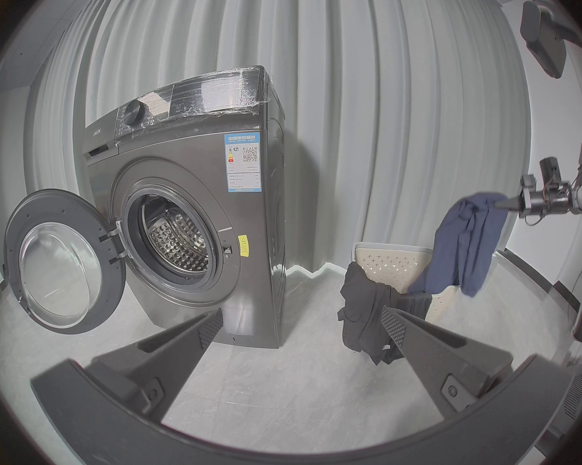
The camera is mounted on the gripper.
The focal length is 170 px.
I'd like to know the distance between the spot at pixel <299, 167> and the grey front-loading washing machine near <247, 238>. (in centimeters)
59.1 centimetres
Which is nearer to us in this shot, the spot at pixel <371, 131> or the spot at pixel <423, 304>?
The spot at pixel <423, 304>
Which of the grey front-loading washing machine near <247, 238> and the spot at pixel <225, 112> is the camera farther from?
The grey front-loading washing machine near <247, 238>
Find the distance between the spot at pixel <225, 350> and the camera. (in centimeters)
57.5 centimetres
Work out how much farther the spot at pixel <299, 167> lies from the camera than the spot at pixel <193, 203> does. (in centimeters)
47.9 centimetres
If I'm looking through this camera, how far away is the spot at pixel <199, 263>? (in centimeters)
61.1 centimetres
